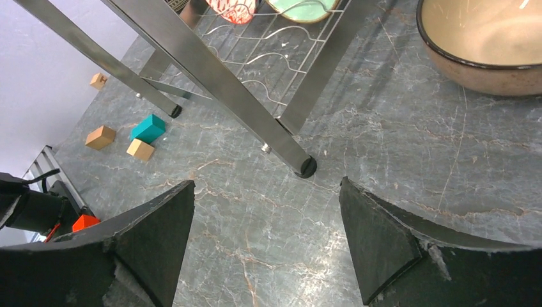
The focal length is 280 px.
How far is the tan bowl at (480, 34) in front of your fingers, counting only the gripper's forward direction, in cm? 13.8 centimetres
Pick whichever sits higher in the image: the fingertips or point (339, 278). the fingertips
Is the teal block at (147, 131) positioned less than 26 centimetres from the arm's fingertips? no
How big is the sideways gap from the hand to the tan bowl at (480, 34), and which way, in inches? 6.9 inches right
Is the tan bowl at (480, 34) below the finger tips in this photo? no
